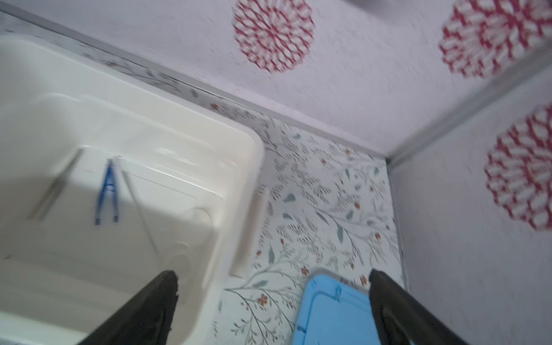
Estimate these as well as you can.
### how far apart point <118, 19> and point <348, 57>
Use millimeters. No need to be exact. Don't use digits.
Five hundred twenty-six millimetres.

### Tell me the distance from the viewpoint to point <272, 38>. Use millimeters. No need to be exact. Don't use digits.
Four hundred thirty-four millimetres.

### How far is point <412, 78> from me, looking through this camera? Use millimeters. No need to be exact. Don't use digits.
Four hundred fifty-one millimetres.

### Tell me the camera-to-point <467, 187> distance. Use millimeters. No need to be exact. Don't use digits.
Four hundred forty-six millimetres.

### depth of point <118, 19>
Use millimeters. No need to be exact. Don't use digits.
Four hundred fifty-five millimetres.

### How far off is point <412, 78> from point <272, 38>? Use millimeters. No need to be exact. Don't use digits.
Three hundred eighteen millimetres.

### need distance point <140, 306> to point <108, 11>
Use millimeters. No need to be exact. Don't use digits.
Six hundred twenty-two millimetres.

